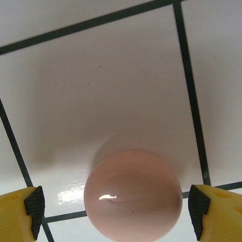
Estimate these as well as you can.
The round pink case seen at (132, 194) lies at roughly 9.9 centimeters from the camera.
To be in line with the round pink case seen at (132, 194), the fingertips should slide 0.9 centimeters right.
